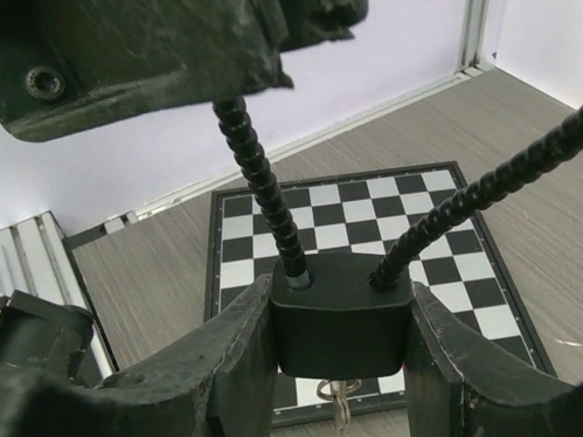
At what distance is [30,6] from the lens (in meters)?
0.09

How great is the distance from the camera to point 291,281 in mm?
126

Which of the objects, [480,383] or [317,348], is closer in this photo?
[480,383]

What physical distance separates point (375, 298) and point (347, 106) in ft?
2.45

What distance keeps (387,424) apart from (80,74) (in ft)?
1.34

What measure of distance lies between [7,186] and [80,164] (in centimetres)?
8.4

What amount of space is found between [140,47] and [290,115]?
2.403 ft

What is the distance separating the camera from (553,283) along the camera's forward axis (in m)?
0.51

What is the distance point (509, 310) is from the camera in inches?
18.54

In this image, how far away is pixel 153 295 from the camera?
56.9 cm

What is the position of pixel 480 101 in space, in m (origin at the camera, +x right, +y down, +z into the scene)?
(0.297, -0.184, 0.766)

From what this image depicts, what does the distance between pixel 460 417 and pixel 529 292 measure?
0.50m

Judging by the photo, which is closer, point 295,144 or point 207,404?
point 207,404

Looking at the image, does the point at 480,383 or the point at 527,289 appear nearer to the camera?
the point at 480,383

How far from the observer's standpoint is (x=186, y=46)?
63mm

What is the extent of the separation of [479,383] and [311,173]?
0.62m

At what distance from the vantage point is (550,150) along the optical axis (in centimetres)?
7.4

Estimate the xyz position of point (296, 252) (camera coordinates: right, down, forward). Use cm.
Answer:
(0.2, 0.8, 12.3)

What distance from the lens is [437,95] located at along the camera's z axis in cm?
78.8

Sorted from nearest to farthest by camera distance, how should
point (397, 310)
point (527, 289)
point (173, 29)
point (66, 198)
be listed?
point (173, 29) < point (397, 310) < point (527, 289) < point (66, 198)

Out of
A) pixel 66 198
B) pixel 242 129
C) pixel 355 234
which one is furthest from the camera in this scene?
pixel 66 198

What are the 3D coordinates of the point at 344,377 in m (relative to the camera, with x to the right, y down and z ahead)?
(0.014, 0.042, 0.132)

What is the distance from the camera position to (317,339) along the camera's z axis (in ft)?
0.41
